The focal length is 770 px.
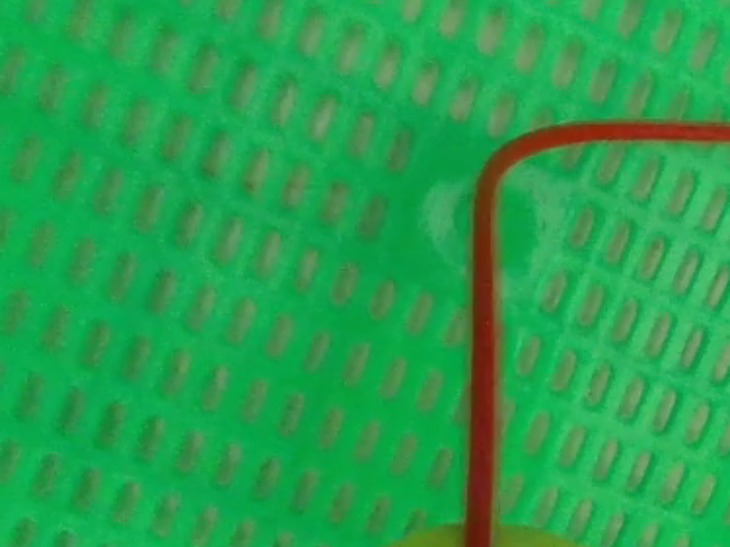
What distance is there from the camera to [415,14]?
12.1 cm

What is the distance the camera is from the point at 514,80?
12.2cm

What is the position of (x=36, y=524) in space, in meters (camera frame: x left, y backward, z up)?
(0.053, -0.132, -0.041)

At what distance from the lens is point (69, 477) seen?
0.131 m

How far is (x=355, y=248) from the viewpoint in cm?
12.5

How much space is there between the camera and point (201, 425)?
5.11 inches

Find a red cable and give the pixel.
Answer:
[481, 339]

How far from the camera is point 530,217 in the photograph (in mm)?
124

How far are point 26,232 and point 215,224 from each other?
0.029 meters

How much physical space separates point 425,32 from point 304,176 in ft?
0.098

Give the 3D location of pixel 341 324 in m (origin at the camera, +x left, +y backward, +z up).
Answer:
(0.004, -0.127, -0.008)

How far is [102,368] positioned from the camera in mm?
129

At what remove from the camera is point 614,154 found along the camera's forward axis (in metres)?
0.123

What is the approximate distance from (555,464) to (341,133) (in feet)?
0.218

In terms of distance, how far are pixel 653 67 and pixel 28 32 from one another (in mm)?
97
